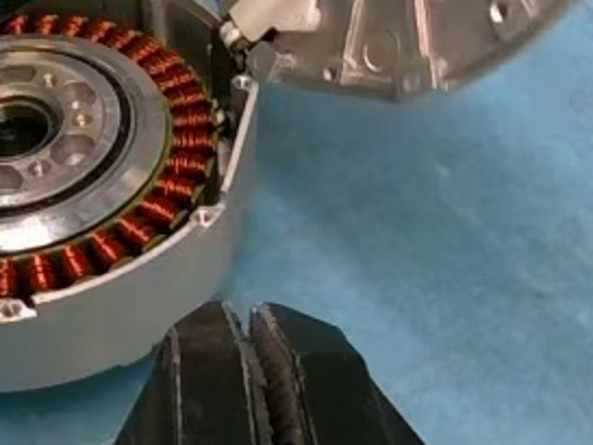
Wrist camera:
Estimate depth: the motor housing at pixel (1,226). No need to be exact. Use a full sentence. Seen from the camera, the motor housing at pixel (1,226) lies at a depth of 14 cm.
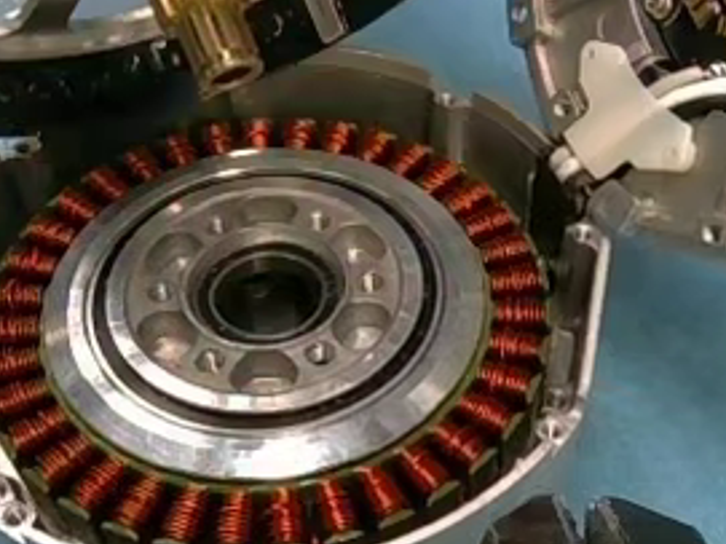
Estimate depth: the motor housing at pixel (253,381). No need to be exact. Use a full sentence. Seen from the camera, the motor housing at pixel (253,381) lies at a depth of 14 cm.
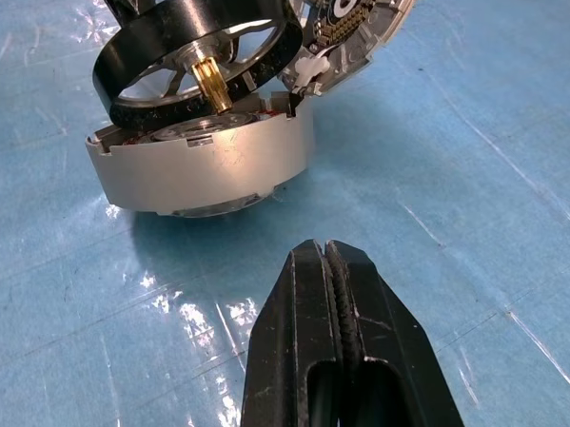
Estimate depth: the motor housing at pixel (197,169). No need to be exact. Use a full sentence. Seen from the camera, the motor housing at pixel (197,169) lies at a depth of 13 cm.
